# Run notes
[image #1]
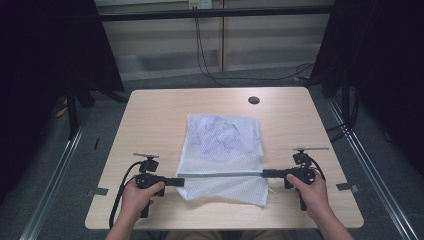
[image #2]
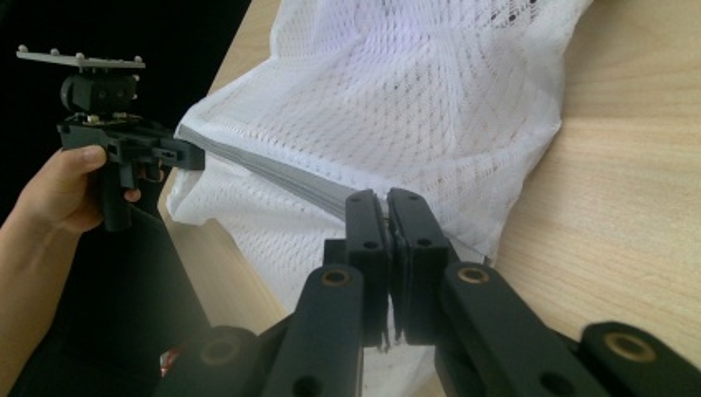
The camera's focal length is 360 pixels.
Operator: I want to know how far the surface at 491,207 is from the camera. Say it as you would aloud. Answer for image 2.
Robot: Twelve centimetres
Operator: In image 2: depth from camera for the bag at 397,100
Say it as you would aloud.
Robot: Seventeen centimetres
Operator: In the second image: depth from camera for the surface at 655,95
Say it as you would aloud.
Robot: Twelve centimetres
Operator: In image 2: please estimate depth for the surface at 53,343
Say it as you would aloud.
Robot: Forty-two centimetres
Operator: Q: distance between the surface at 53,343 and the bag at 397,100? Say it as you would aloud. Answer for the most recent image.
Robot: Forty-nine centimetres
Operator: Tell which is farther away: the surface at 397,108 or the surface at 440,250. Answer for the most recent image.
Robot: The surface at 397,108
